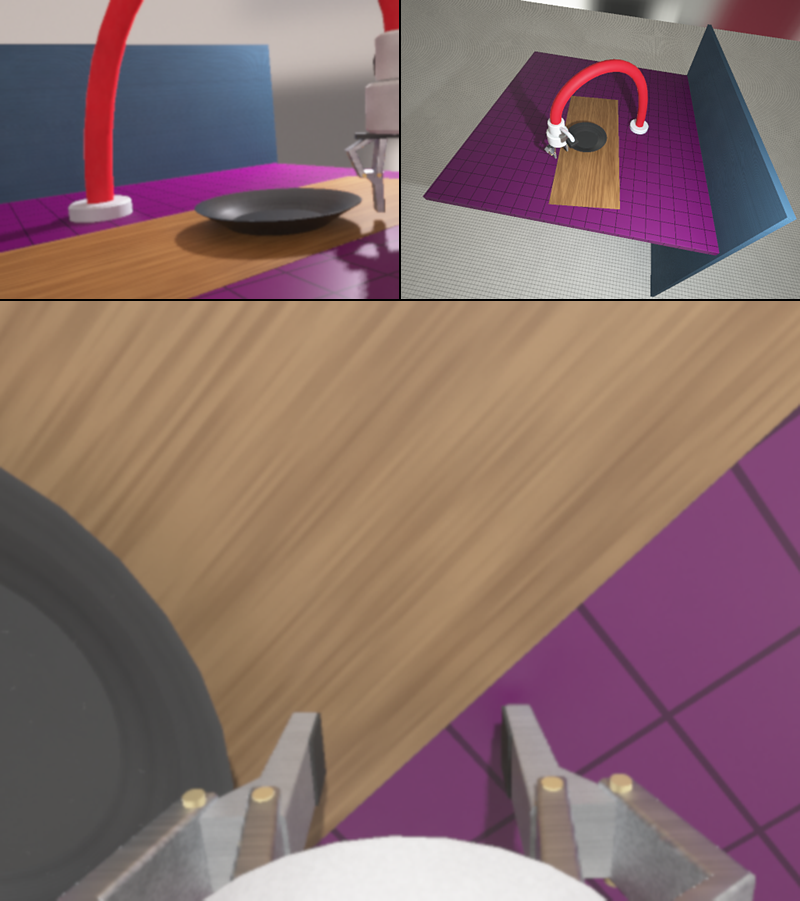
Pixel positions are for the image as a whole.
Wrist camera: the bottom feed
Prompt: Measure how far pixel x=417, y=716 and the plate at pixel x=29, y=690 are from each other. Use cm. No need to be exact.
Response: ~11 cm

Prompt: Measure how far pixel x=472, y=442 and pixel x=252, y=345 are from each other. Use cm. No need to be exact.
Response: ~6 cm

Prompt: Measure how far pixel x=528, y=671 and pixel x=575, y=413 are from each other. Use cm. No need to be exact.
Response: ~7 cm

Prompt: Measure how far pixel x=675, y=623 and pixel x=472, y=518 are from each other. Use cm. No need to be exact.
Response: ~6 cm

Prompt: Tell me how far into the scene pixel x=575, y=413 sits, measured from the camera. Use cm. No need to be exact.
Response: ~15 cm

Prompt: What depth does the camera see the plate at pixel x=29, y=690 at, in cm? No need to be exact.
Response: ~19 cm

